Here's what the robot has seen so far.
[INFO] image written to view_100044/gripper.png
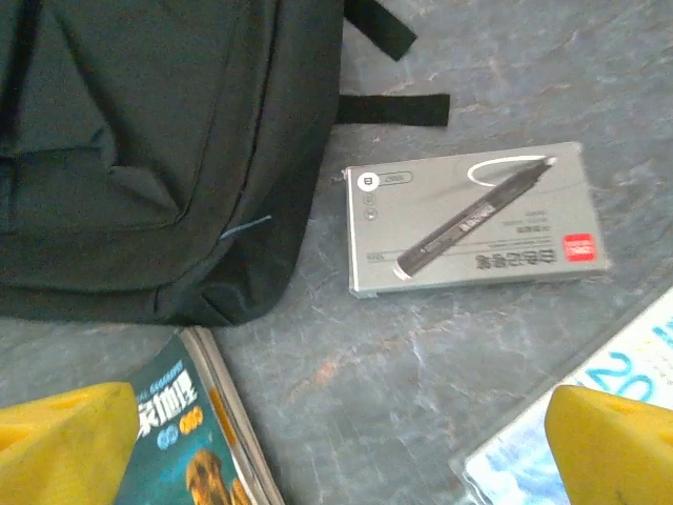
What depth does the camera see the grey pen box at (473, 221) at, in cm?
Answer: 25.0 cm from the camera.
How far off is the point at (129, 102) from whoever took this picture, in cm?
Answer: I'd estimate 23.6 cm.
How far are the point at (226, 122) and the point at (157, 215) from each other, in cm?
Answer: Just about 6.3 cm.
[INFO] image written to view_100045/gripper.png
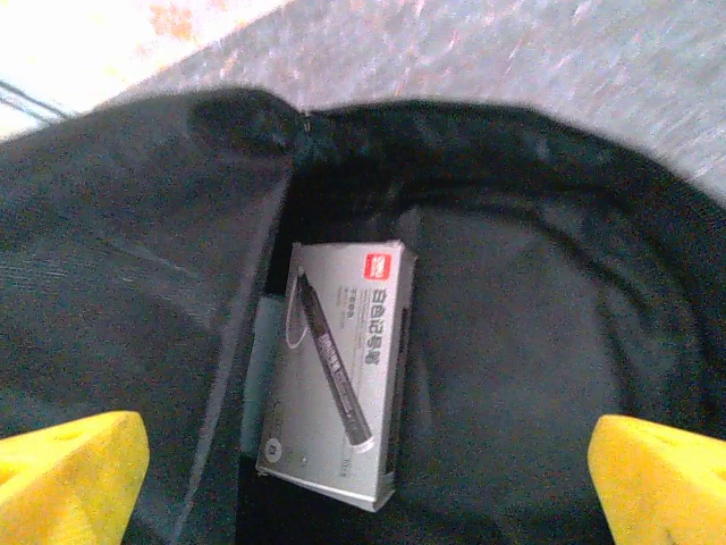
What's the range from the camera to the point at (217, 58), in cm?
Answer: I'd estimate 52.3 cm.
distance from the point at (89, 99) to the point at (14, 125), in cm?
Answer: About 10.7 cm.
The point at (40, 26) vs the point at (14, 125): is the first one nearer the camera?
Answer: Yes.
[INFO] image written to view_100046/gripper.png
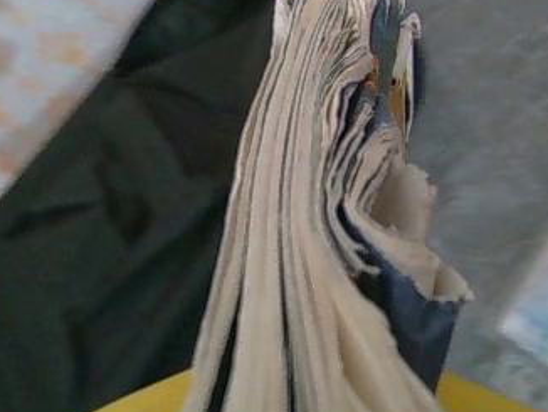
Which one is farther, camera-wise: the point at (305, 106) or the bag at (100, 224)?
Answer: The bag at (100, 224) is further away.
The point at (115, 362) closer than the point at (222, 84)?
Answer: Yes.
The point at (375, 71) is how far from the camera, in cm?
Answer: Roughly 8.6 cm.
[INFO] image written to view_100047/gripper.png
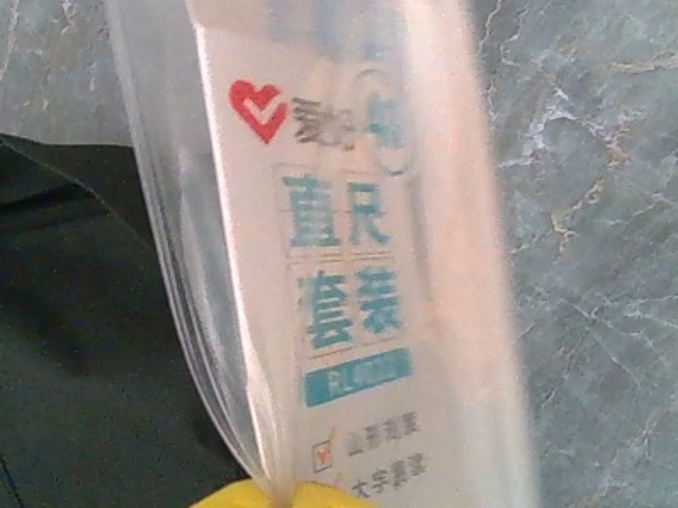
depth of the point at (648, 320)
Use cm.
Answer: Looks like 22.8 cm.
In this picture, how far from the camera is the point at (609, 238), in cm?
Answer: Roughly 22.8 cm.
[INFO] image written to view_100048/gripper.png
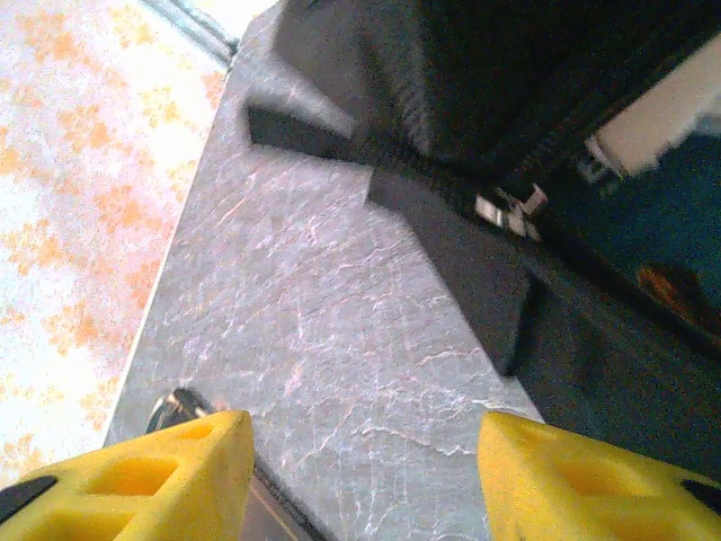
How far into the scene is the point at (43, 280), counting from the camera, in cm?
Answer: Around 45.7 cm.
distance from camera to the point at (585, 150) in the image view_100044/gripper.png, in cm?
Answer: Looks like 29.2 cm.
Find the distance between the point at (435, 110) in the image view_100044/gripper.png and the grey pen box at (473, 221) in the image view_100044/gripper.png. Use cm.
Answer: 11.3 cm
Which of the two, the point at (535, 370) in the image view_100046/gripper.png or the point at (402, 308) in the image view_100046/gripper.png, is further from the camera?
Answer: That would be the point at (535, 370) in the image view_100046/gripper.png.
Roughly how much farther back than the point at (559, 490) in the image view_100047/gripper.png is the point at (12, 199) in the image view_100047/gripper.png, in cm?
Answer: Close to 5.7 cm.
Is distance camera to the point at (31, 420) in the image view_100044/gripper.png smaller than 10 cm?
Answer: Yes.
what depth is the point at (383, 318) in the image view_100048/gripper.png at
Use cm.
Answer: Depth: 24.1 cm.
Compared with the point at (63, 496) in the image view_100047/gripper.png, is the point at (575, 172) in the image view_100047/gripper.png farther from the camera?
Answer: No.
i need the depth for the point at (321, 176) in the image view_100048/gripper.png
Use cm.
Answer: I'd estimate 32.5 cm.
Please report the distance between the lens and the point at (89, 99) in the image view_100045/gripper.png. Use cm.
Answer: About 65.3 cm.
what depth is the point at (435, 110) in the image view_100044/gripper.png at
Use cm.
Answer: Close to 31.7 cm.
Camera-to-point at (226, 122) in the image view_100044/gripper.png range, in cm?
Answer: 22.8 cm, roughly.
